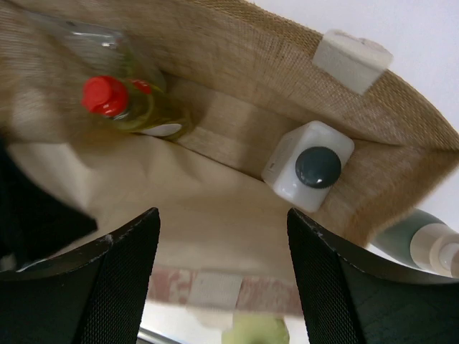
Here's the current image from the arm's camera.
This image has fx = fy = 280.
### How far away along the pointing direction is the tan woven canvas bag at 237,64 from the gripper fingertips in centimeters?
18.0 cm.

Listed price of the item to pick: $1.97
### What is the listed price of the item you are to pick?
$1.97

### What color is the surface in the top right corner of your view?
White or pale grey

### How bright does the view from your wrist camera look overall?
Fairly dim and shadowy

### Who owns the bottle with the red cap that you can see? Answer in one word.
Unknown

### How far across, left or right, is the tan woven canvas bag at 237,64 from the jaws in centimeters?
Right by 1.2 cm.

